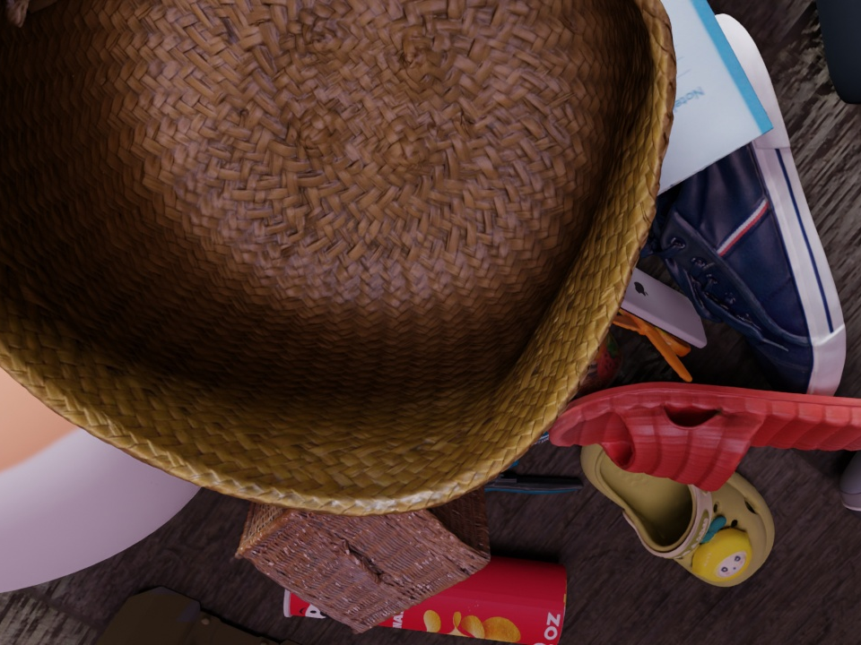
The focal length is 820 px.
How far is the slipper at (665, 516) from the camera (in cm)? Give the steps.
Opposite edges: (587, 478), (772, 516)
Real size parallel to the image plane ≈ 15.1 cm
Apparent size = √((772 − 587)² + (516 − 478)²) = 189 px
Depth = focal length × real size ÷ apparent size = 820 × 15.1 ÷ 189 = 65.5 cm
